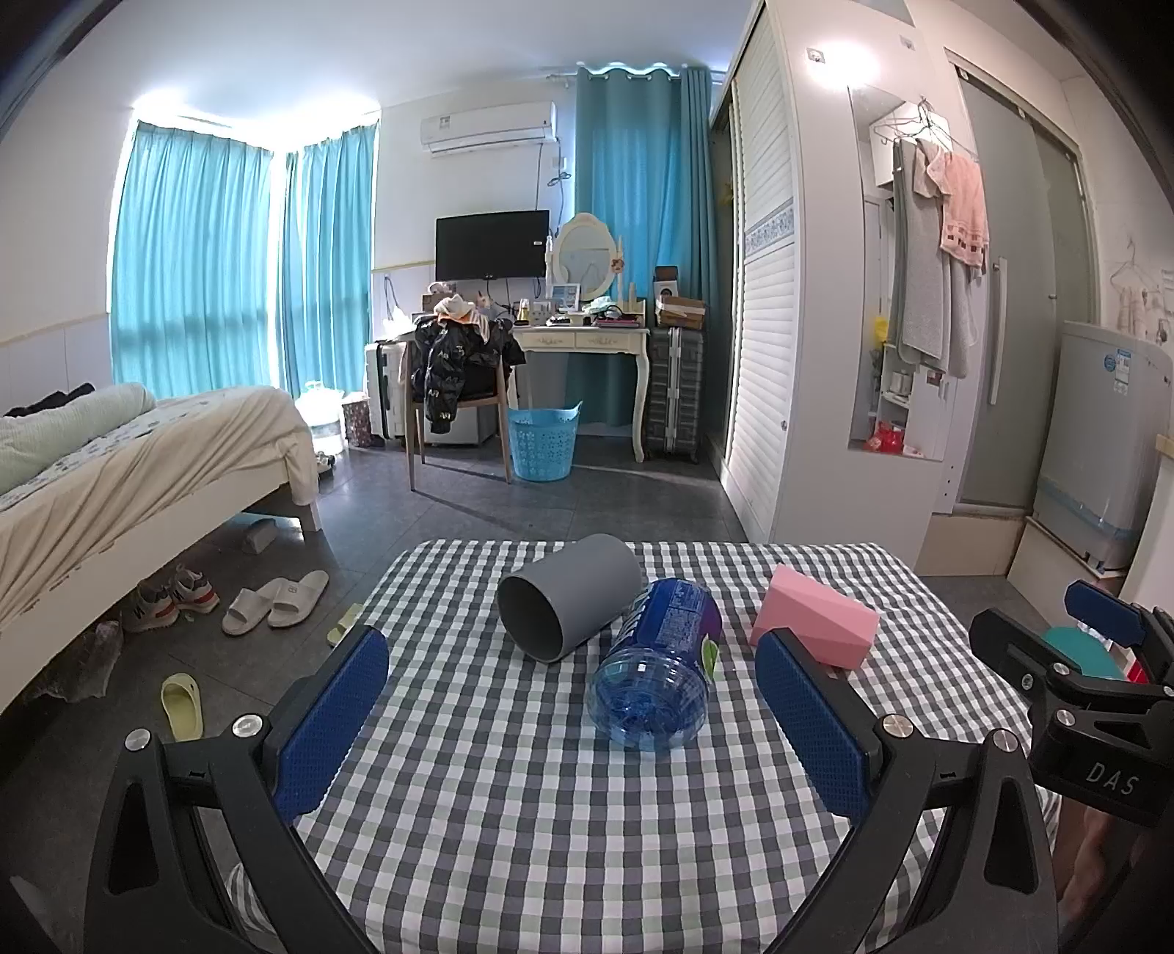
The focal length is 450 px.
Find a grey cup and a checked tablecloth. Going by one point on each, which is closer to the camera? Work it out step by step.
Grey cup: at (569, 606), depth ≈ 30.0 cm
Checked tablecloth: at (513, 793), depth ≈ 21.5 cm
Depths: 21.5 < 30.0
Closer to the camera: checked tablecloth
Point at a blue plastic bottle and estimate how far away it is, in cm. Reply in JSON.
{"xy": [657, 671], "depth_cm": 23.0}
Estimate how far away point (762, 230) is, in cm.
134.0
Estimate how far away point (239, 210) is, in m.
2.120
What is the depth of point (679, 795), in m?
0.212
